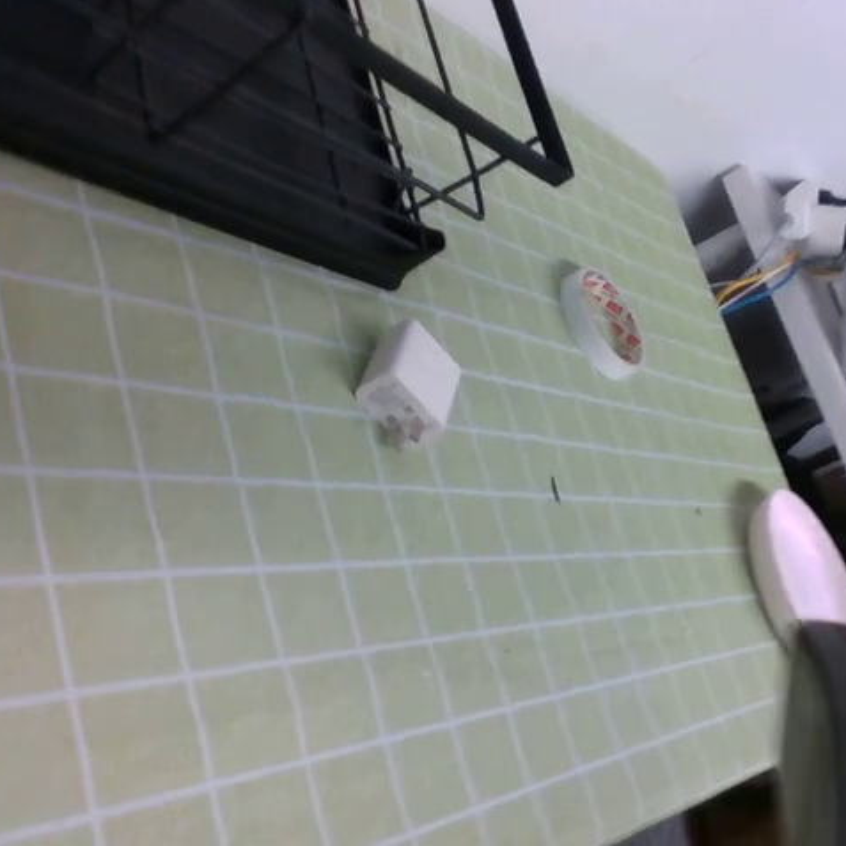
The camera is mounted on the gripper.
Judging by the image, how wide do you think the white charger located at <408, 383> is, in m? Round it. roughly 0.05 meters
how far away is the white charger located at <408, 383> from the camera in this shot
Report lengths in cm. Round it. The depth is 55 centimeters.
